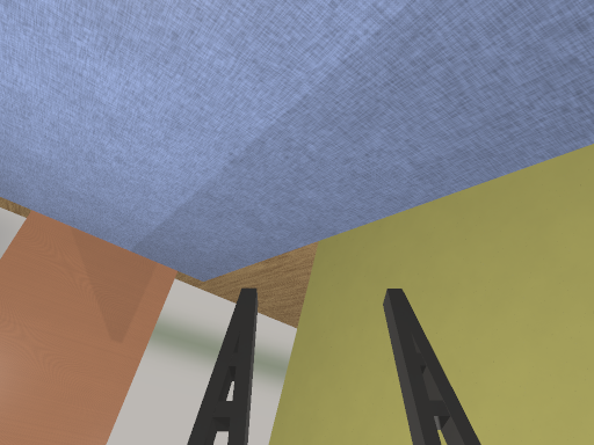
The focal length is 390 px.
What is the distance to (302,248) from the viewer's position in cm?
276.0

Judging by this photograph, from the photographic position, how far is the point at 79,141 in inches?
19.52

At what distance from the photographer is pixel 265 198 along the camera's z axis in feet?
1.661

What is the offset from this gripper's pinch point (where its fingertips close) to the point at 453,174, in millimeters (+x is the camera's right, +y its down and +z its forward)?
(142, -67, 260)

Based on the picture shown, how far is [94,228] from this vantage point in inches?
31.36

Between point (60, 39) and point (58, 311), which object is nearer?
point (60, 39)

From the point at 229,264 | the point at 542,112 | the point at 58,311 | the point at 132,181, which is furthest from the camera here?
the point at 58,311

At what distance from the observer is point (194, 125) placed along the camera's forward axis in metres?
0.406

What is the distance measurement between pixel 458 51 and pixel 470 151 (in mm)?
104

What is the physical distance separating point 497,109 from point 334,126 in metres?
0.131

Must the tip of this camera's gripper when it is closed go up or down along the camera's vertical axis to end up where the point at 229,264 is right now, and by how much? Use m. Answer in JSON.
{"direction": "down", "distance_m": 0.064}

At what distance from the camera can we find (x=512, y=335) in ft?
1.938

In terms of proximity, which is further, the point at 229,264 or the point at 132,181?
the point at 229,264

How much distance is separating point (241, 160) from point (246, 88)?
113 mm

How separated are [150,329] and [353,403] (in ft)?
3.057

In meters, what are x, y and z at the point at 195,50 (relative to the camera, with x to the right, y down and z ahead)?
(-0.082, -0.140, 0.316)

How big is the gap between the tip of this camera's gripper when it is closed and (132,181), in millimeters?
514

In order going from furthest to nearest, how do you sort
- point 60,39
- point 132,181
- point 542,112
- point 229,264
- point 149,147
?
point 229,264, point 132,181, point 149,147, point 60,39, point 542,112

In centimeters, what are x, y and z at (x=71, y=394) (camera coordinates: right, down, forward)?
(-73.2, 55.9, 126.5)

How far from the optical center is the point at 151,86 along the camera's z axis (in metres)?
0.368

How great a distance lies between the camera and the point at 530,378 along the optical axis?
543 mm

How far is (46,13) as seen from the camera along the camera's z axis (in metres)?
0.321

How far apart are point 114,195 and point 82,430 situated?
3.412 feet

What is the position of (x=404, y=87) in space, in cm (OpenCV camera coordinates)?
(8.2, -10.3, 29.7)

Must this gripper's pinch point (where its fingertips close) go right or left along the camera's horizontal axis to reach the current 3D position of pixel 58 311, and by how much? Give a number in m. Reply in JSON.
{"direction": "left", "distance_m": 0.803}

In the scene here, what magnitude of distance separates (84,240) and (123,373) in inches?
19.36
